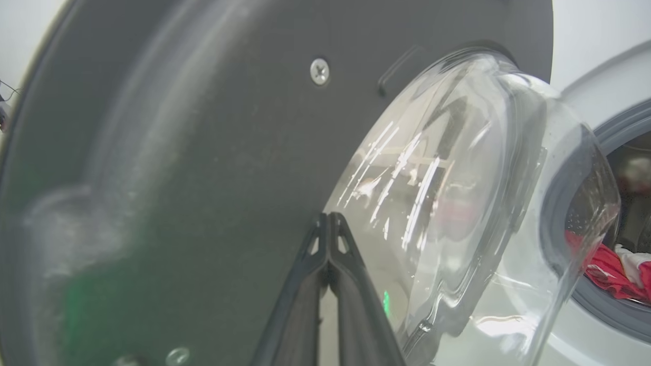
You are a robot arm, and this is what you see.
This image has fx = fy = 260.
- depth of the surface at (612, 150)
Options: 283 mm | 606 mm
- 283 mm
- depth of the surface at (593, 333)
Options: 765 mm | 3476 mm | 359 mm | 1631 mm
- 359 mm
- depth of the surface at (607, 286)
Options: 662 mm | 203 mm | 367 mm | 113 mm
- 367 mm
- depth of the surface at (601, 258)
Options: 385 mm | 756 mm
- 385 mm
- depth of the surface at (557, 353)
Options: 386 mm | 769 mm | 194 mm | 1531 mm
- 386 mm
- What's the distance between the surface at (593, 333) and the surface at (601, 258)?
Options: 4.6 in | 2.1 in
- 4.6 in
